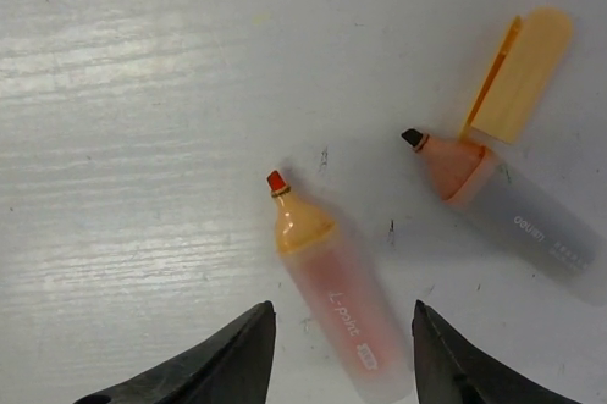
[request] If the peach pen located at (345, 300) were moved slightly rightward in the frame, would it get farther from the yellow cap located at (535, 44) in the image?
[reply] no
[request] With the origin at the peach pen located at (345, 300) and x increasing to the right in the image, is the yellow cap located at (535, 44)'s x coordinate negative or positive?
[reply] positive
